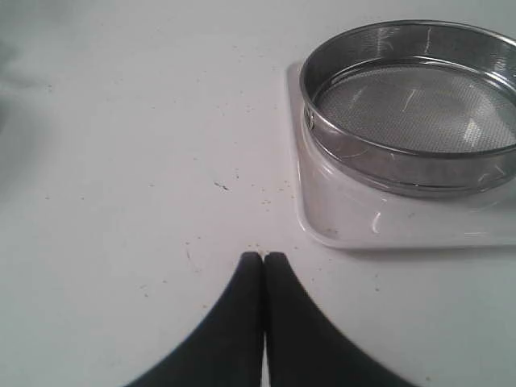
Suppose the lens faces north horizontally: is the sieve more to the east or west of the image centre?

east

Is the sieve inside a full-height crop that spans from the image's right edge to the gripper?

yes

